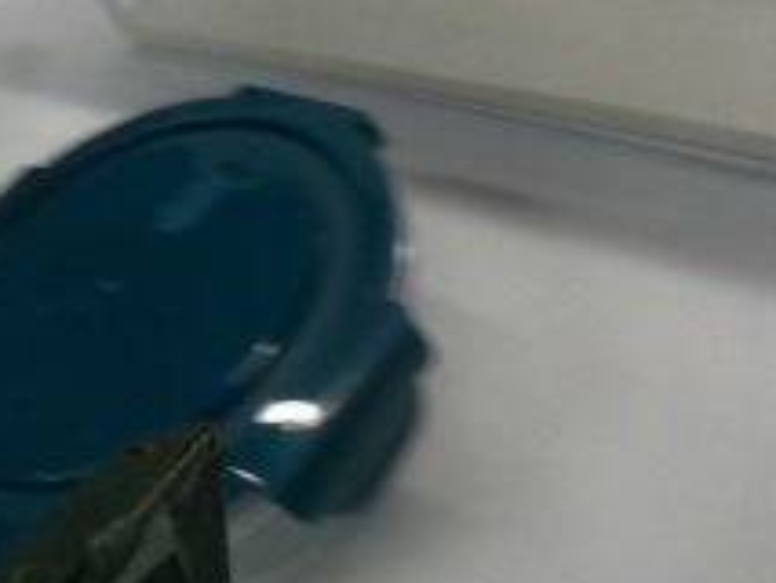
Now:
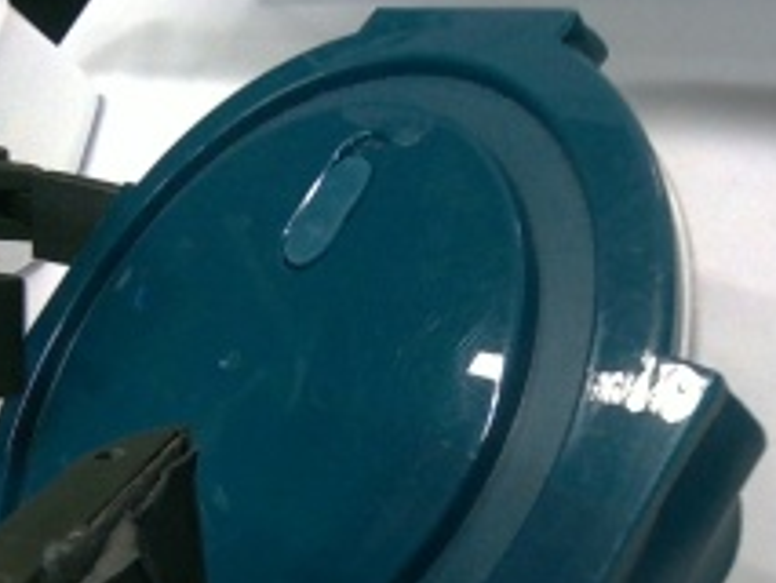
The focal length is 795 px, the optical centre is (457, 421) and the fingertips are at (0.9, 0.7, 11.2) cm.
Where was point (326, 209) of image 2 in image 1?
[190, 203]
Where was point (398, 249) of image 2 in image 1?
[239, 235]
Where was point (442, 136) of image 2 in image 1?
[276, 176]
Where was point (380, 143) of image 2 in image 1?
[234, 171]
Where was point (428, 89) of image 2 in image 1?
[270, 143]
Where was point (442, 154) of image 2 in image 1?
[273, 183]
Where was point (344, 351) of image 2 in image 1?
[196, 291]
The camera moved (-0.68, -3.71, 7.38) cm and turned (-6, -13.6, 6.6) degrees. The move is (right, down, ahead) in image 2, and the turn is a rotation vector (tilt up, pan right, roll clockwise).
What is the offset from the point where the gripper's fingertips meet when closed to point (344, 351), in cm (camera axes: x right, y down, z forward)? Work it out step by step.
In image 1: (196, 291)
Lens distortion: small
Corrected for the turn = (196, 291) rotated by (6, 13.6, -6.6) degrees = (373, 232)
Disparity in y = 232 - 351 = -119 px
Pixels from centre = 232 - 421 = -189 px
Depth = (focal length * move down - pixels from centre * move ahead) / disparity = (795 * (-3.71) - (-189) * 7.38) / (-119) = (-2949.45 - (-1394.82)) / (-119) = -1554.63 / (-119) = 13.1 cm
Right of the camera = (x - centre x) * depth / focal length = (344 - 457) * 13.1 / 795 = -1.9 cm
Down from the camera = (y - centre y) * depth / focal length = (351 - 421) * 13.1 / 795 = -1.2 cm
From the fingertips = (right, down, depth) - fingertips = (-1.9, -1.2, 13.1) - (0.9, 0.7, 11.2) = (-2.8, -1.9, 1.9) cm
Would the fingertips close on that exact spot? no
